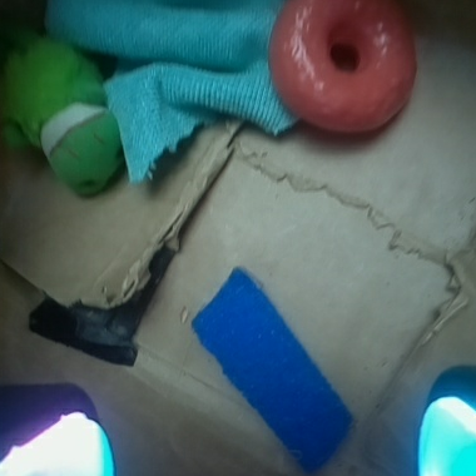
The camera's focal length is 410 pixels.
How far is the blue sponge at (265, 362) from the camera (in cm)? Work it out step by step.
Actual size ≈ 7.1 cm
Edge pixels: (216, 296), (333, 452)
Size in the image = √((333 - 216)² + (452 - 296)²) = 195 px
Depth = focal length · actual size / size in the image = 410 · 7.1 / 195 = 14.9 cm
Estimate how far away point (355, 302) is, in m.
0.168
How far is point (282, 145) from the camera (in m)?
0.180
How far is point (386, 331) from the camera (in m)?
0.164
